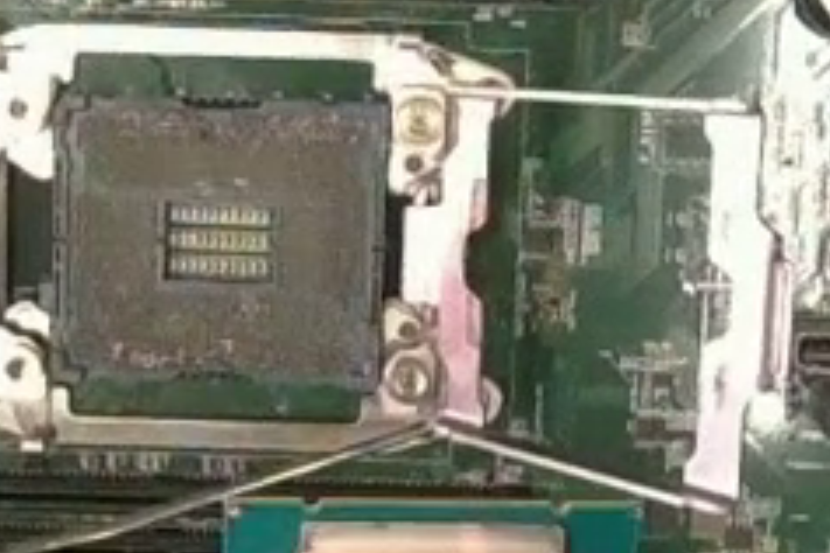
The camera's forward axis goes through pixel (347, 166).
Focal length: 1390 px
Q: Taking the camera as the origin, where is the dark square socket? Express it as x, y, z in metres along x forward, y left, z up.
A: 0.250, 0.023, -0.014
